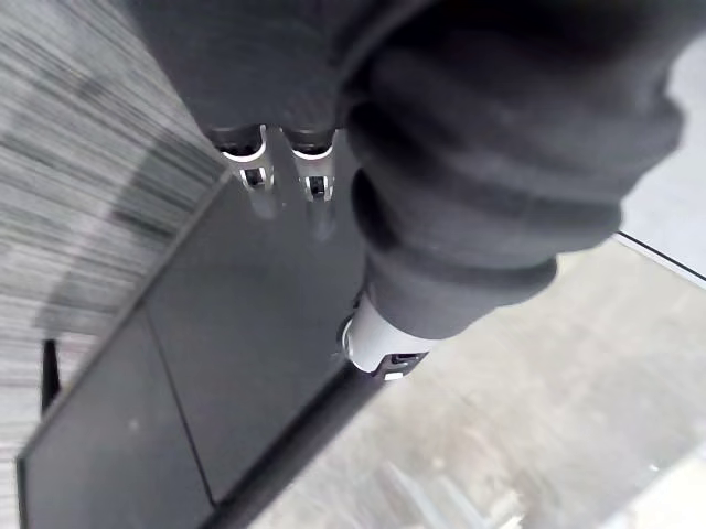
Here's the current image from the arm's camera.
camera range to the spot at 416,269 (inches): 2.8
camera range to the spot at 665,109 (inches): 1.9
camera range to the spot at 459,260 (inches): 2.6
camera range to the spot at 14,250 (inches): 22.1
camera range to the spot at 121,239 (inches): 25.8
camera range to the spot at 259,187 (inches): 6.8
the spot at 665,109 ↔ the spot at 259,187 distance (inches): 6.3
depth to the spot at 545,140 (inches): 2.0
